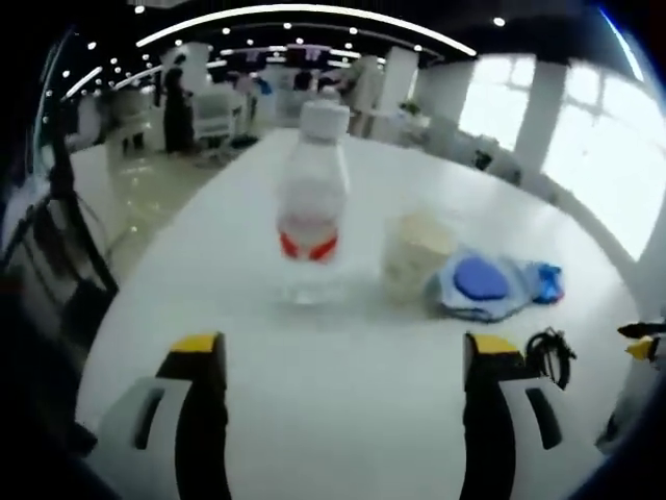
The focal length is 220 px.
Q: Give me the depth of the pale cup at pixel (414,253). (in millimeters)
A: 193 millimeters.
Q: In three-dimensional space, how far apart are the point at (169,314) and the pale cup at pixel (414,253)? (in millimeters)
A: 250 millimeters.
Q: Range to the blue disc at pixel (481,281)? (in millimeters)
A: 265 millimeters.
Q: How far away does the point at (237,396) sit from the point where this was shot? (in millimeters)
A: 130 millimeters.
